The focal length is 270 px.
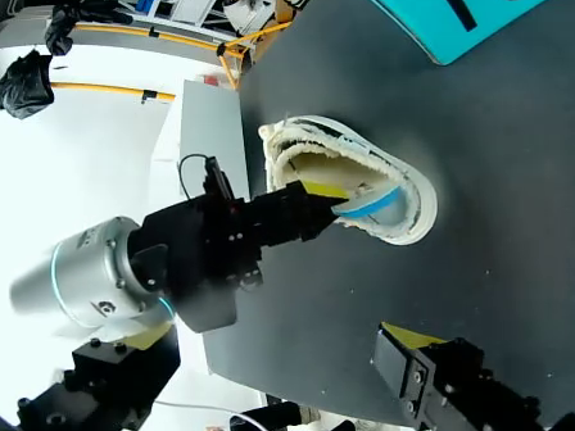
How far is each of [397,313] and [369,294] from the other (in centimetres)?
4.2

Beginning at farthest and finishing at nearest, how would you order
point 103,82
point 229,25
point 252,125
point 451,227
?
point 229,25 → point 103,82 → point 252,125 → point 451,227

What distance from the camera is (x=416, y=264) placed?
0.796 ft

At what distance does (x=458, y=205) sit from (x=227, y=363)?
609mm

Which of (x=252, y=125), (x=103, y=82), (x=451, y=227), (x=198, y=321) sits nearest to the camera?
(x=198, y=321)

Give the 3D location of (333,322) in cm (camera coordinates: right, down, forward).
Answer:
(6.0, 13.7, 32.6)

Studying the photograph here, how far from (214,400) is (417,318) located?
174.3 centimetres

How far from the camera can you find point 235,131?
1.816 feet

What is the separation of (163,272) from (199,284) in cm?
5.5

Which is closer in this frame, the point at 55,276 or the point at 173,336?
the point at 173,336

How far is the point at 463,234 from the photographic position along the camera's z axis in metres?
0.205

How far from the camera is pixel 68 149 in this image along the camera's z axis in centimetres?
131.2

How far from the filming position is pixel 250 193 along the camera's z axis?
51.9 centimetres

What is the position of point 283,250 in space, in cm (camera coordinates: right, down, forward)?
(-0.7, 5.5, 42.3)

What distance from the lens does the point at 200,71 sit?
2.039m

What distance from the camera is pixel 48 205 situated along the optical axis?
3.813 feet

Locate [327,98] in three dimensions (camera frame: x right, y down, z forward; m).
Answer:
(0.058, -0.168, 0.358)

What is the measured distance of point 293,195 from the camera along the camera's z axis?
0.728 ft

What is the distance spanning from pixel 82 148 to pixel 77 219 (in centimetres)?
49.8

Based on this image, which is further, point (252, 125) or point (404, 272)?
point (252, 125)

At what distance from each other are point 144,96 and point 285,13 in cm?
126.5

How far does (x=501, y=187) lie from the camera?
0.177 m

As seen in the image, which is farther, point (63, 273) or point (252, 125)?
point (252, 125)
